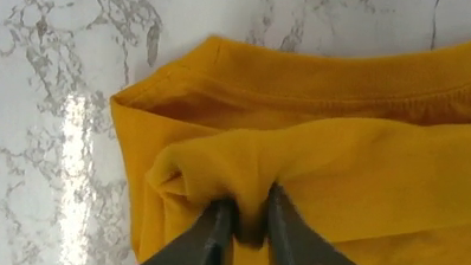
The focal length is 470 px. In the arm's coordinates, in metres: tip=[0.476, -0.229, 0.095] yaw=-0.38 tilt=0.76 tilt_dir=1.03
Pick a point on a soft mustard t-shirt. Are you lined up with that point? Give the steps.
Soft mustard t-shirt: pixel (439, 165)
Spot straight below the gripper: (250, 198)
Error right in the picture ≈ 0.085 m
Error up in the picture ≈ 0.002 m
Picture right, in the arm's axes = (cos(yaw), sin(yaw)) = (cos(-0.38), sin(-0.38)) = (0.929, -0.371)
Picture up, in the arm's axes = (-sin(yaw), cos(yaw)) = (0.371, 0.929)
Move = error right × picture right + error up × picture up = 0.085 × (0.929, -0.371) + 0.002 × (0.371, 0.929) = (0.080, -0.030) m
New position = tip + move = (0.476, -0.229) + (0.080, -0.030) = (0.556, -0.259) m
Length of the move = √(0.080² + (-0.030)²) = 0.085 m
Lined up (within 0.02 m)? 0.085 ≥ 0.02, so no
